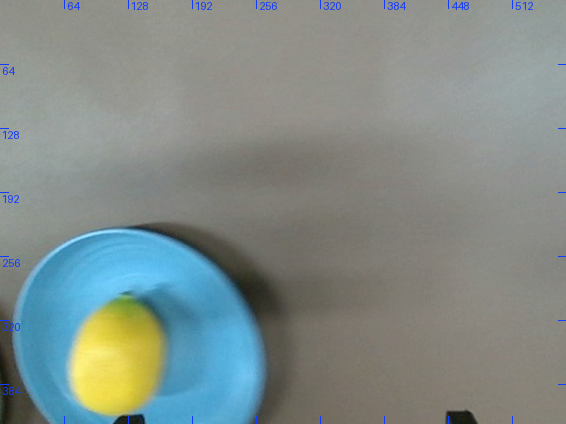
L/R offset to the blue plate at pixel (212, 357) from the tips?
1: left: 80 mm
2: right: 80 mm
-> 1
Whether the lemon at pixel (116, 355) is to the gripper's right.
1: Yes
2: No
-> 2
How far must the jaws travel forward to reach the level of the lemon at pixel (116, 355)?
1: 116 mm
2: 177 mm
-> 2
